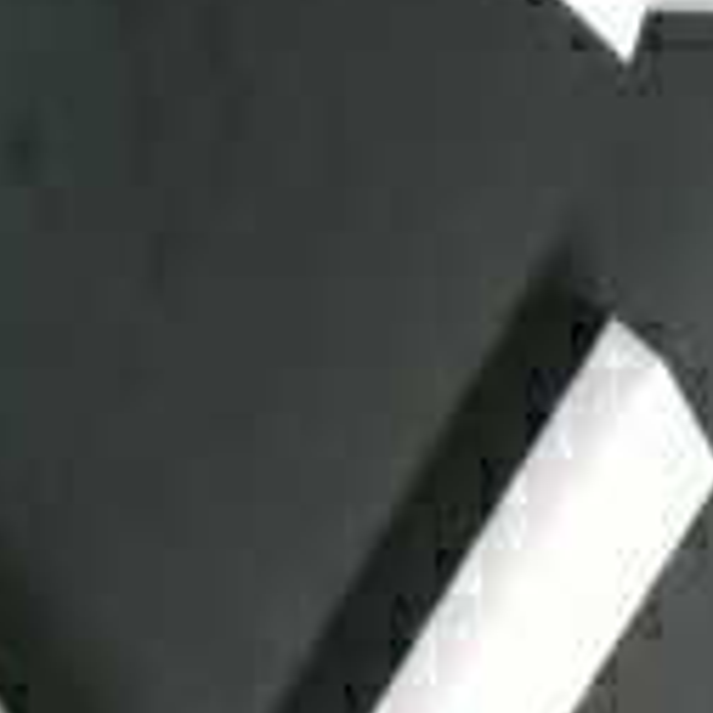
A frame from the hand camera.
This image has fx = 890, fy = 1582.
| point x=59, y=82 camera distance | 0.213 m. |
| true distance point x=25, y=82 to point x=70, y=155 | 0.014 m. |
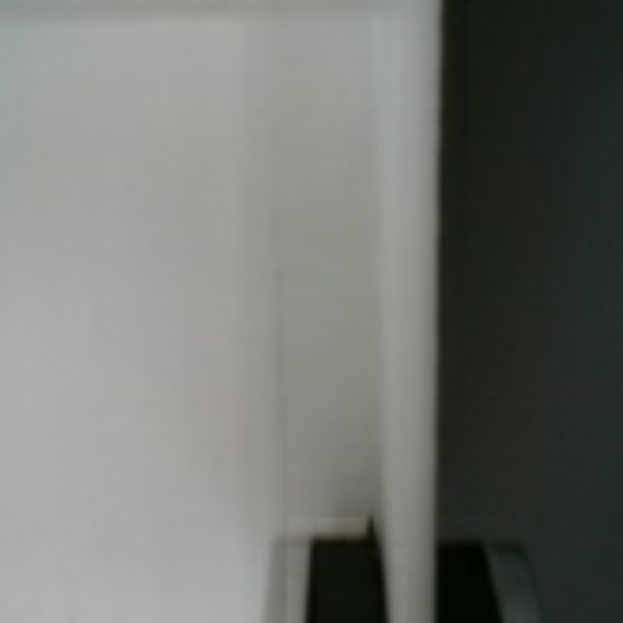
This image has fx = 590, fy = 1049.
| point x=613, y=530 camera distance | 0.191 m. |
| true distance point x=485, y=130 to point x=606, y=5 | 0.039 m. |
